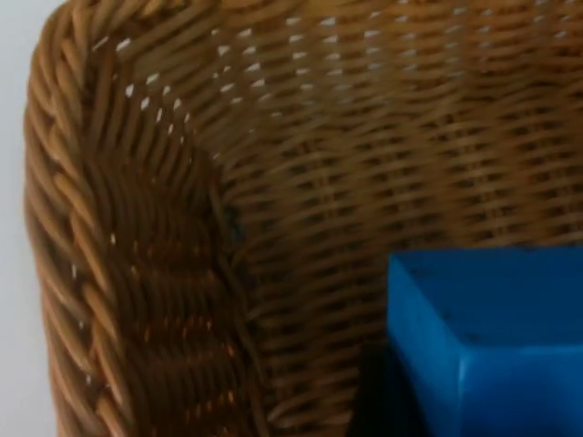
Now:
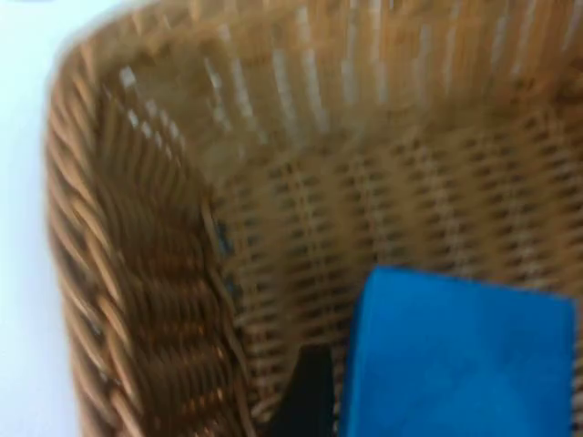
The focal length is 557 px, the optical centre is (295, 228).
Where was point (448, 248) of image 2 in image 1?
[490, 231]
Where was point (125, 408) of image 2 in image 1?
[112, 416]
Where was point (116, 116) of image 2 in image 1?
[109, 85]
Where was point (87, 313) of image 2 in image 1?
[69, 304]
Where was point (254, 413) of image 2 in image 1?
[271, 419]
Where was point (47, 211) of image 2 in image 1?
[26, 190]
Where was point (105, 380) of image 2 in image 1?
[89, 382]
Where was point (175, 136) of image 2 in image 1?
[178, 110]
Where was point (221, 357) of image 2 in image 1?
[232, 355]
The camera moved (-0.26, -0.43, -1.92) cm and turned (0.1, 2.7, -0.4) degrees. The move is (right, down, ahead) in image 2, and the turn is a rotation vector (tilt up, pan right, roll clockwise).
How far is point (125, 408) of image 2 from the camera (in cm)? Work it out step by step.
In image 1: (112, 416)
Lens distortion: small
Without the rotation = (112, 416) rotated by (-0.1, -2.7, 0.4) degrees = (81, 419)
Shift in x = 81 - 125 = -44 px
Pixels from centre = 81 - 295 = -214 px
Depth = (focal length * move right - pixels from centre * move ahead) / shift = (557 * (-0.26) - (-214) * (-1.92)) / (-44) = (-144.82 - 410.88) / (-44) = -555.7 / (-44) = 12.6 cm
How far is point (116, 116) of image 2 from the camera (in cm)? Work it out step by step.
In image 1: (109, 85)
Lens distortion: small
Without the rotation = (109, 85) rotated by (-0.1, -2.7, 0.4) degrees = (80, 82)
Shift in x = 80 - 116 = -36 px
Pixels from centre = 80 - 295 = -215 px
Depth = (focal length * move right - pixels from centre * move ahead) / shift = (557 * (-0.26) - (-215) * (-1.92)) / (-36) = (-144.82 - 412.8) / (-36) = -557.62 / (-36) = 15.5 cm
